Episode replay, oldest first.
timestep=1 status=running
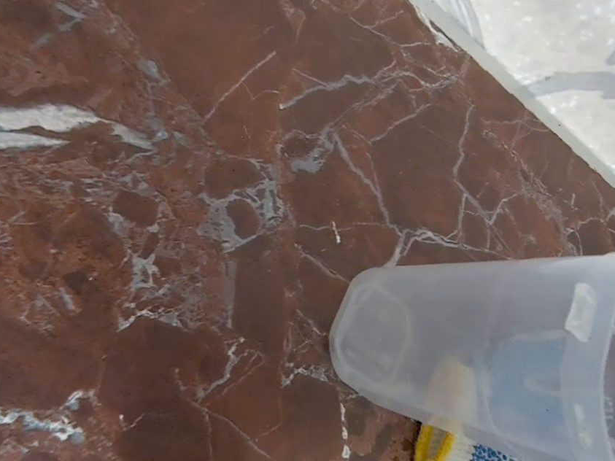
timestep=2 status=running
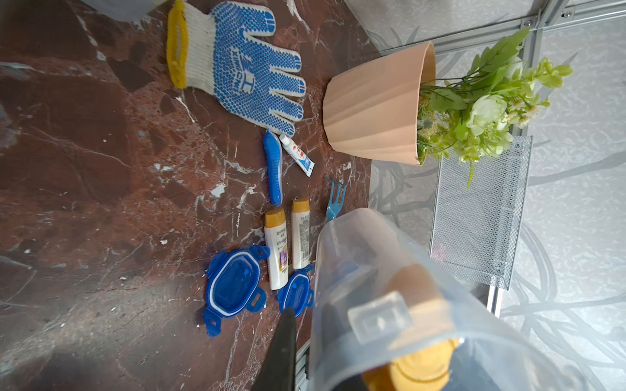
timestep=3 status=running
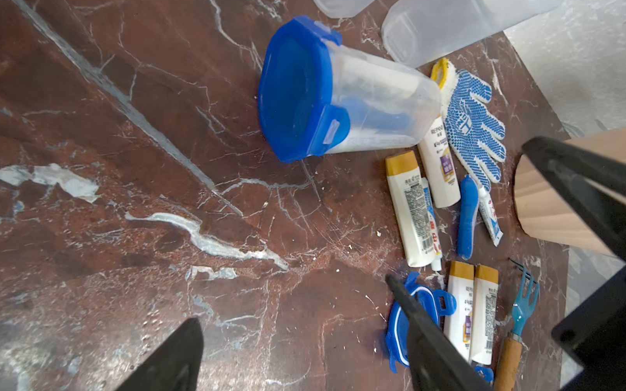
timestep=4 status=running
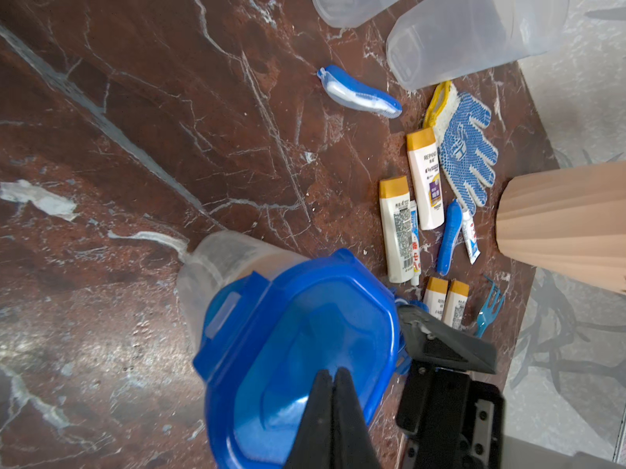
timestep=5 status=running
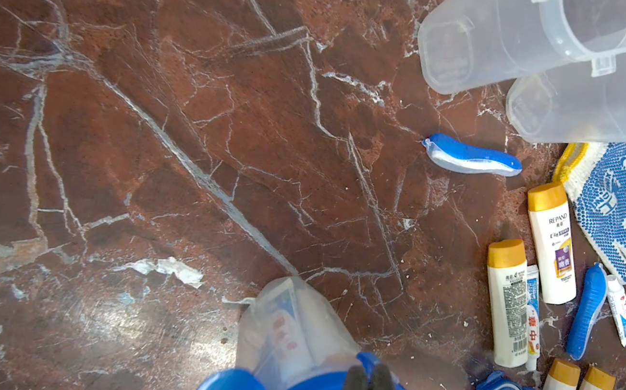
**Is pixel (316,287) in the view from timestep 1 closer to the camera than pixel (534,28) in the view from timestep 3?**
yes

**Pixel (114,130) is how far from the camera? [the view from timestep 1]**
21.2cm

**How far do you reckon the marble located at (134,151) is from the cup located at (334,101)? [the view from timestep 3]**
13.4cm

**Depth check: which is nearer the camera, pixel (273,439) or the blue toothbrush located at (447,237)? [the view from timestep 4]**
pixel (273,439)

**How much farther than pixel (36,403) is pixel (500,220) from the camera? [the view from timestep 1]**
18.0cm

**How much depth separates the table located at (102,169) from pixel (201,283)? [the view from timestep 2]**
8.6cm

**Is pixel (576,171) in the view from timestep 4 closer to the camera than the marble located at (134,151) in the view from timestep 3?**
no

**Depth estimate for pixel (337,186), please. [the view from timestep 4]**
27.4cm

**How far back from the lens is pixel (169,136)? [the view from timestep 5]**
24.2cm

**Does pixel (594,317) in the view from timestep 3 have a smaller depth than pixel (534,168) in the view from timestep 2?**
yes

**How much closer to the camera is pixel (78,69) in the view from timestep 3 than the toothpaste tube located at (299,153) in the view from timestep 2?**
22.5cm

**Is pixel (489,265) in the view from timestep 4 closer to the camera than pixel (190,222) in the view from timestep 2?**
no

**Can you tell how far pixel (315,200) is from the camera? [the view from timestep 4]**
26.2cm

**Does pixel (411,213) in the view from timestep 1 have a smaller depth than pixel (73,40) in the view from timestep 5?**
no

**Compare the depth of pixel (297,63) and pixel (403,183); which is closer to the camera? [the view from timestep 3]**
pixel (297,63)

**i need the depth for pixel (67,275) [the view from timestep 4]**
17.4cm

